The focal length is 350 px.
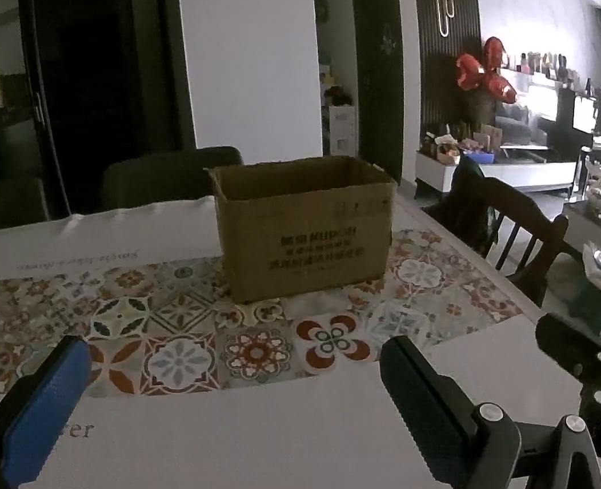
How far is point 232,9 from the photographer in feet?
4.064

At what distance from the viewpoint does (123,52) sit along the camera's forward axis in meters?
1.328

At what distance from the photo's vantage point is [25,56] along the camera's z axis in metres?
1.099

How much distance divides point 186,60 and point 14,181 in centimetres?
89.5

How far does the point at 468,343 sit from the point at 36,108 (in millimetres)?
1843

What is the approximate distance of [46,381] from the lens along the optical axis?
0.232 feet

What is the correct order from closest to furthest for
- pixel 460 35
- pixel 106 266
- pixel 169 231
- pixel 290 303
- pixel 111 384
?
pixel 111 384 → pixel 290 303 → pixel 106 266 → pixel 169 231 → pixel 460 35

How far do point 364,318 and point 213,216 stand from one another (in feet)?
1.370

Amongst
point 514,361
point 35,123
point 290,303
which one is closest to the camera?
point 514,361

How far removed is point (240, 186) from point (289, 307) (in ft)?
0.661

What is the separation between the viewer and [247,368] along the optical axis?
0.367m

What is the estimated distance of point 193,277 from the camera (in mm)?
522

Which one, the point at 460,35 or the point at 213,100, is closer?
the point at 213,100

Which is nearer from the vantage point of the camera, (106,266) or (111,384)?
(111,384)

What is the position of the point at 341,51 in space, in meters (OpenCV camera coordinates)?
(0.547, -2.166, 3.572)

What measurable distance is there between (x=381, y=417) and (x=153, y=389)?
237 mm

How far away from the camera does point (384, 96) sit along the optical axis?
3.021 m

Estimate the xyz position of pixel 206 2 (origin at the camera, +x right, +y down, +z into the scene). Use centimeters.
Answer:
(-34.9, -102.4, 119.1)

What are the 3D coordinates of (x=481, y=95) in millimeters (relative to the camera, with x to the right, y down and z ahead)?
(1510, -1158, 2386)

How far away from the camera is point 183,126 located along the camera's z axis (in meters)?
1.413

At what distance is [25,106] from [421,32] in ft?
8.649

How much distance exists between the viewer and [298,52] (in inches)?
55.66

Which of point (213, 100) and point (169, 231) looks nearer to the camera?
point (169, 231)
